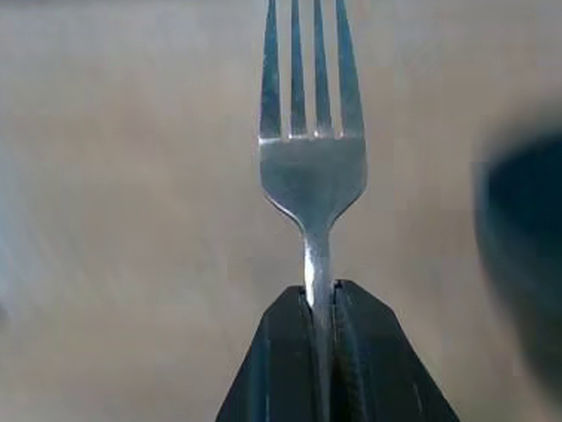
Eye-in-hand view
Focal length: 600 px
### please estimate depth for point <324, 167>
Tell me briefly.
It's 0.121 m away.

### The fork @ <314, 174> — depth? Tell me briefly.
0.119 m.

### I'd like the distance from the camera to point <112, 397>. Tell me briefly.
Somewhere near 0.189 m.

### between point <128, 370> and point <525, 412> which is further from camera
Tell me briefly.
The farther one is point <128, 370>.

